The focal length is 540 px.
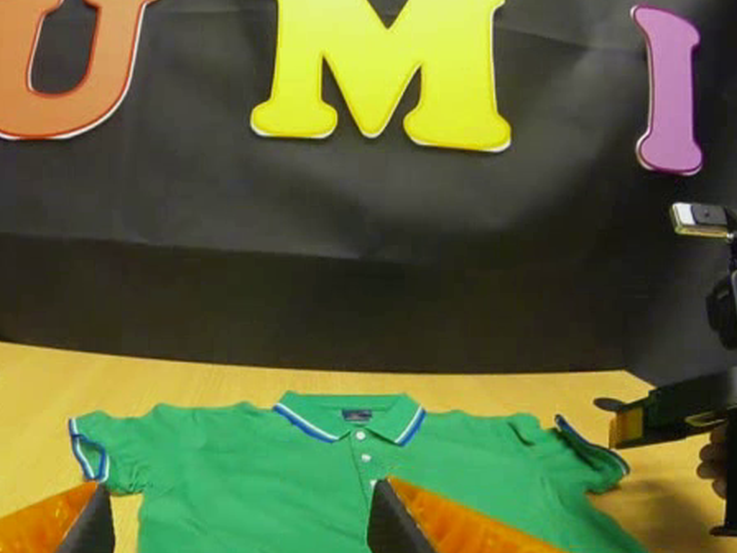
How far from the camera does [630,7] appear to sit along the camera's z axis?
0.650 m

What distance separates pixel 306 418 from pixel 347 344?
0.188m

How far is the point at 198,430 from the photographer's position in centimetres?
45.0

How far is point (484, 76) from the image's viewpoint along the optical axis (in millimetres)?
648

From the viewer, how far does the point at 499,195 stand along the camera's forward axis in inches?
26.19

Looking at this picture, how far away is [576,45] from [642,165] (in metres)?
0.213

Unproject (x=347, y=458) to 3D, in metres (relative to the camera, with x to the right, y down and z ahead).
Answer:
(-0.013, 0.181, 0.440)

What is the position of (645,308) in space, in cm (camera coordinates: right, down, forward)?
(43.5, 5.2, 73.6)

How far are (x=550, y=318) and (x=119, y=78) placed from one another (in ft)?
2.264

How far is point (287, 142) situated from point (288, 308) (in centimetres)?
23.6

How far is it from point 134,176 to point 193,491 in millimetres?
443

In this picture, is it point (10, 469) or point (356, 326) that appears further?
point (356, 326)

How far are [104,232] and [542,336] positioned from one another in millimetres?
614

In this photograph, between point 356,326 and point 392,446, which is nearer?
point 392,446

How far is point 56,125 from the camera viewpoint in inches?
22.60

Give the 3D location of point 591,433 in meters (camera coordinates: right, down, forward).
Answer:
(0.258, 0.192, 0.530)

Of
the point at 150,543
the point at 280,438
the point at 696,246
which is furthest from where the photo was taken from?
the point at 696,246

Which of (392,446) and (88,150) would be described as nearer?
(392,446)

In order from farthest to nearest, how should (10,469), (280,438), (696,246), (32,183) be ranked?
1. (696,246)
2. (32,183)
3. (280,438)
4. (10,469)

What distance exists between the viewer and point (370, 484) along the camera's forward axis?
0.393m

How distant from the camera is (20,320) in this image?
59.8 centimetres

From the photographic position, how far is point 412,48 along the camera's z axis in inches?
24.81

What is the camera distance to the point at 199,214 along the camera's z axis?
61.7 cm
